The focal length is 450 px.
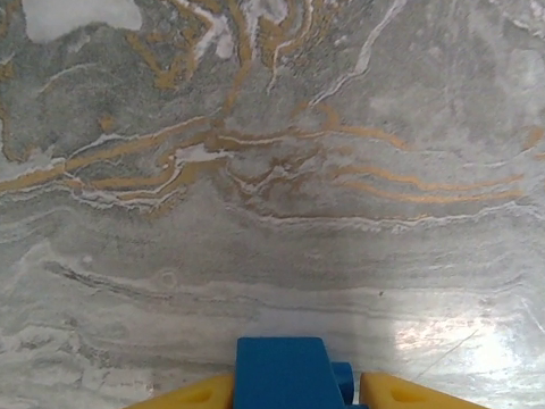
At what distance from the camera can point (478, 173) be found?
9.6cm

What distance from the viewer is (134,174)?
93mm

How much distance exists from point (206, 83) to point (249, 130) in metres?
0.012

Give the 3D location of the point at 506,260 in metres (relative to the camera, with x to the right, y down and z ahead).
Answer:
(0.054, 0.013, 0.099)

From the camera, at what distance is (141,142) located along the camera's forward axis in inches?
3.63

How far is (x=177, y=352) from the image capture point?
9.9cm

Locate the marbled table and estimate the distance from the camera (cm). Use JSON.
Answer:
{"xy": [378, 128], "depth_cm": 9.4}

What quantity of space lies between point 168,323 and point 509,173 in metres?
0.082

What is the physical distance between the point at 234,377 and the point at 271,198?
0.121 ft

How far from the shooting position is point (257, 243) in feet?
0.315

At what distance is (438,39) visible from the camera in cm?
9.1

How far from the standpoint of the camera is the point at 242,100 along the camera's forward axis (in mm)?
92

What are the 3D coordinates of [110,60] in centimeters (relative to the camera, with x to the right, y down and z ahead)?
(-3.1, -2.8, 9.0)

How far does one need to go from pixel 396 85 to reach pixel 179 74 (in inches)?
1.73

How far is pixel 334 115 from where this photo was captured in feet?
0.304
